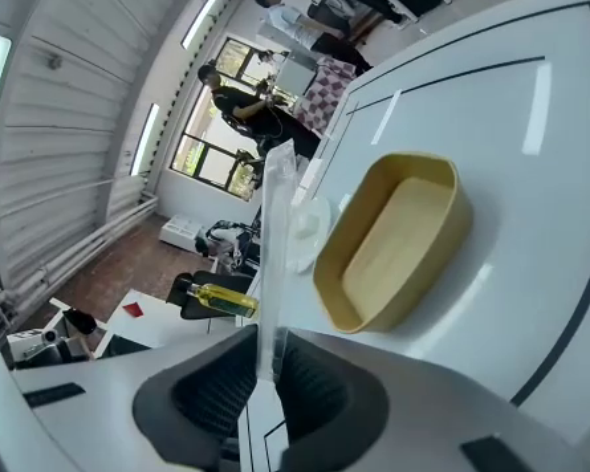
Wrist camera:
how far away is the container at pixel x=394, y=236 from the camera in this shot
It's 0.21m away.
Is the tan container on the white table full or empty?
Empty
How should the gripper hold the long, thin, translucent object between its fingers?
Gently, without squeezing too hard
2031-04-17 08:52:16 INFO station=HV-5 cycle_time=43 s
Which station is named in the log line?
The station named in the log line is HV-5.
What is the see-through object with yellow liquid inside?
It is a bottle holding a yellow liquid that looks like oil.
